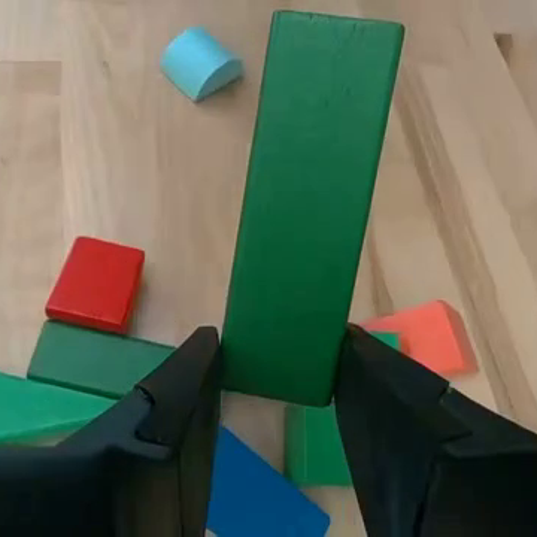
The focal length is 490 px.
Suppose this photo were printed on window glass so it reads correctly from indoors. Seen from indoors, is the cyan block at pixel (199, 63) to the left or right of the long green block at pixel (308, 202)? Left.
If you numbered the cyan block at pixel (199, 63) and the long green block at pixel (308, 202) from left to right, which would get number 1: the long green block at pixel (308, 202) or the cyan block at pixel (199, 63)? The cyan block.
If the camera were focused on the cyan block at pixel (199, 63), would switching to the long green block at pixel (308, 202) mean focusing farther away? No.
